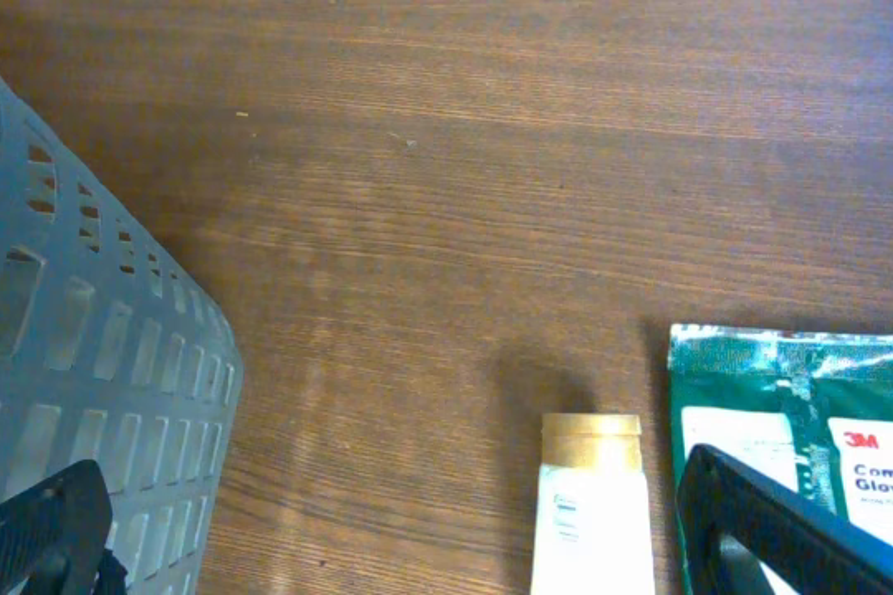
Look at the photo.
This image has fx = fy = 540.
1. how far do I still have to push forward to be even with the thin green packet at column 789, row 397
I'd say 15.8 centimetres.
2. Left/right offset of the thin green packet at column 789, row 397 with respect to the end effector?
21.5 centimetres right to line up with the thin green packet at column 789, row 397.
